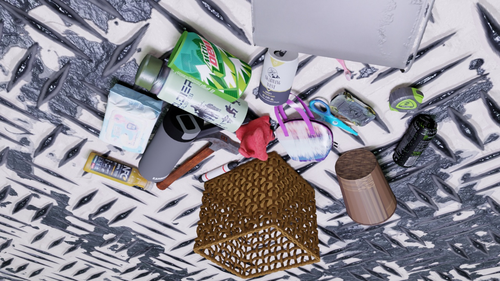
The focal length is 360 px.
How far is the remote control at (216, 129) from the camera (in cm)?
83.8
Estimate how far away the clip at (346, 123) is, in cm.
81.9
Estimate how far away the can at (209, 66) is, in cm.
68.3
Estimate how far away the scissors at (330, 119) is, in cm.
79.9
